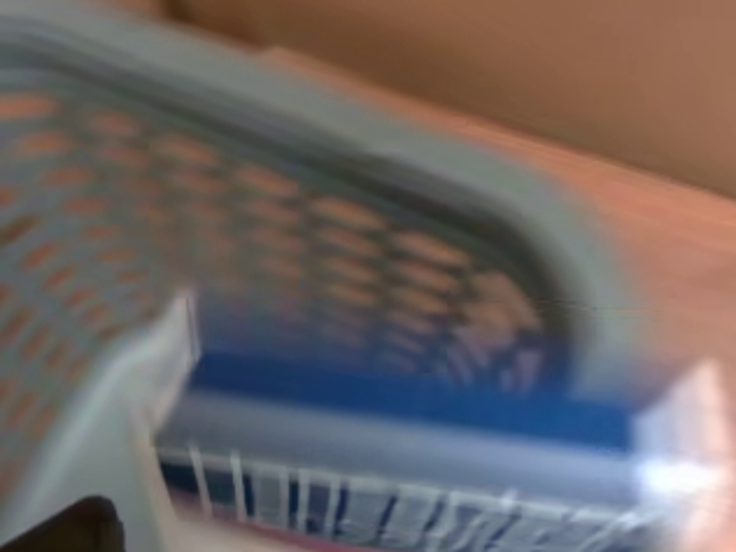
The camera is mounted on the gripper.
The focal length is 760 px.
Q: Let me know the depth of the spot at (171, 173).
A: About 33.1 cm
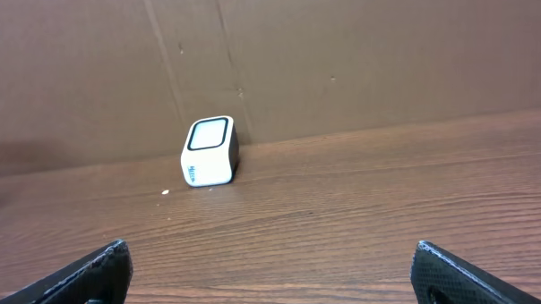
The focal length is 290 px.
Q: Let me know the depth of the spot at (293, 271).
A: About 32.2 cm
